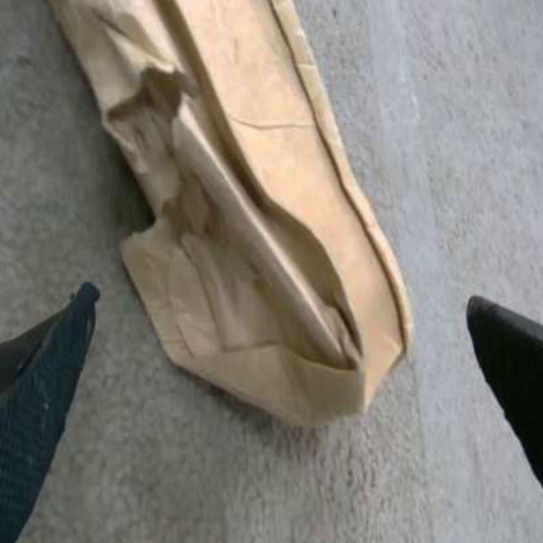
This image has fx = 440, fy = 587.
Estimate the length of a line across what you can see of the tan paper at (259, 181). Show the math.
True size ≈ 7.3 cm
Opposite edges: (154, 224), (343, 148)
Apparent size = √((343 − 154)² + (224 − 148)²) = 204 px
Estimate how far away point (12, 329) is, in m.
0.124
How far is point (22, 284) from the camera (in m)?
0.128
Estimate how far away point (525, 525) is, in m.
0.299
